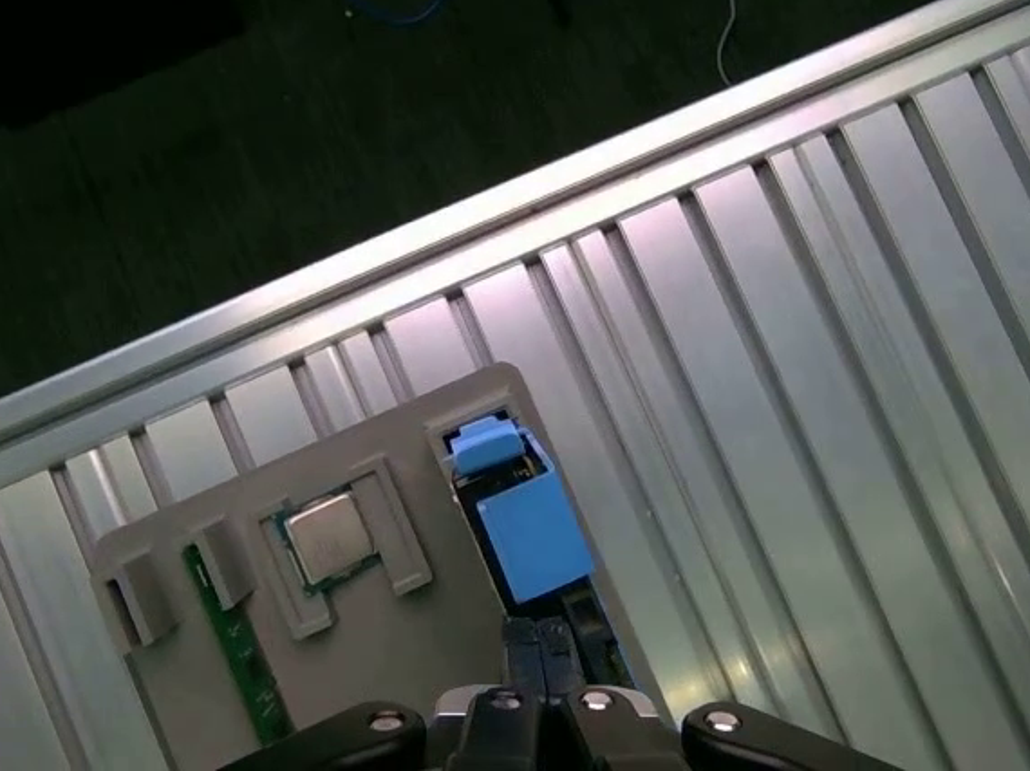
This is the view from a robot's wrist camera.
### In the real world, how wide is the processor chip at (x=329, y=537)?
about 3.1 cm

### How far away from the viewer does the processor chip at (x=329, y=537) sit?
about 30.9 cm

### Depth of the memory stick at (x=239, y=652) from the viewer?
about 29.6 cm

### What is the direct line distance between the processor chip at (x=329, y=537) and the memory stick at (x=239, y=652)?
about 5.9 cm

